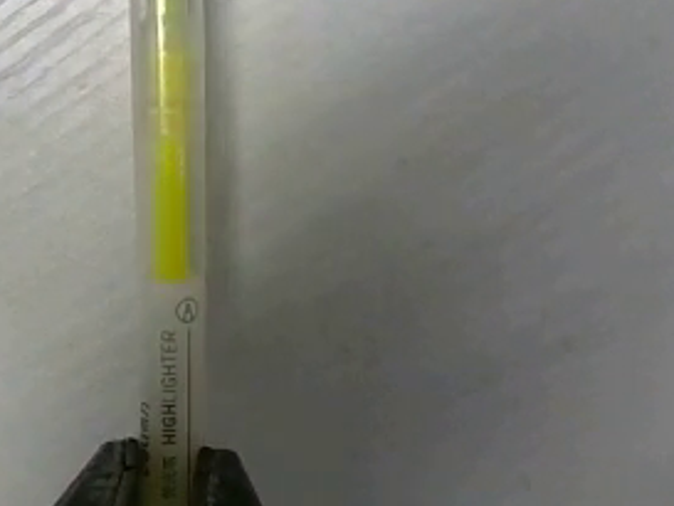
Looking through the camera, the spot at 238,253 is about 15.0 cm away.
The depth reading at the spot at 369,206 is 15.0 cm.
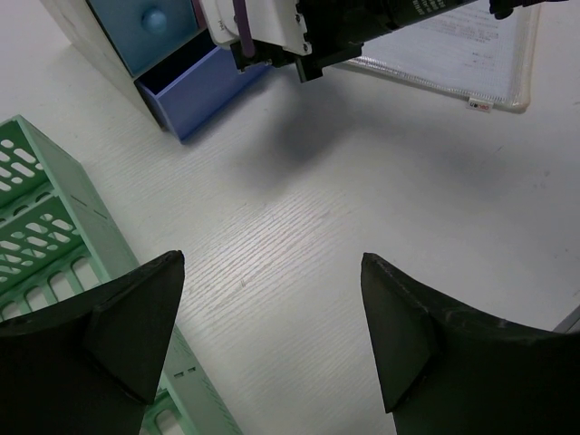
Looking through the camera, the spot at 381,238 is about 34.3 cm away.
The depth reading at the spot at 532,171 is 36.5 cm.
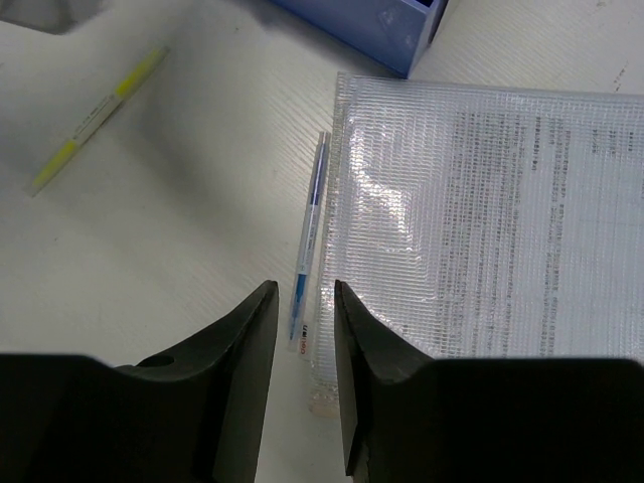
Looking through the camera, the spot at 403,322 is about 27.0 cm away.
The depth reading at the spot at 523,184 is 26.8 cm.
